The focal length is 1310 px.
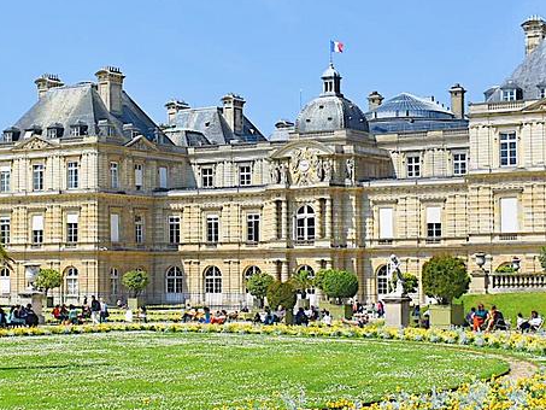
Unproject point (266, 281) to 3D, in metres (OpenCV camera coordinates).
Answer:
(-0.33, 4.04, 69.53)

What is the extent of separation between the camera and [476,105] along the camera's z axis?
72.6 meters

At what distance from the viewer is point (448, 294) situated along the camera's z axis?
52669 millimetres

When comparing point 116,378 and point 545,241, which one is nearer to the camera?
point 116,378

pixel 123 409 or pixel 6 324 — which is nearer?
pixel 123 409

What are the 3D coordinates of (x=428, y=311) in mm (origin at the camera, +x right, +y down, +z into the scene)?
(6098, 4187, 52110)

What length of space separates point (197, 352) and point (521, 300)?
2626cm

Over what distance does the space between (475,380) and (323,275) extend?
4082 cm

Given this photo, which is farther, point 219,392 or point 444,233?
point 444,233

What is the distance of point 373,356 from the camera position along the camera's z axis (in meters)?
33.5

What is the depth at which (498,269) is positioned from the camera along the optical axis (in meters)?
67.7

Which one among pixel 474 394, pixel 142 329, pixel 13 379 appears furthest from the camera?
pixel 142 329

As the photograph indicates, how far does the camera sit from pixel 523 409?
19.2m

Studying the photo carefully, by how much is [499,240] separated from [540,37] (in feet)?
41.1

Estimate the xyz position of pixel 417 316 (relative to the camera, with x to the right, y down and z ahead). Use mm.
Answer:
(5967, 4604, 54807)

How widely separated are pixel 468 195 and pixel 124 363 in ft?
150

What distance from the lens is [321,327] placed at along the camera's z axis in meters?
45.5

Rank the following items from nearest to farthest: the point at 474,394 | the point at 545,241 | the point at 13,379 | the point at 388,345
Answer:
1. the point at 474,394
2. the point at 13,379
3. the point at 388,345
4. the point at 545,241

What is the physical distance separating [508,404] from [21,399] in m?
8.43

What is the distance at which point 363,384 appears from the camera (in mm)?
25809

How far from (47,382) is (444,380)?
791 cm

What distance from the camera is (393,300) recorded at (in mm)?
47774

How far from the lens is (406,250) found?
79116mm
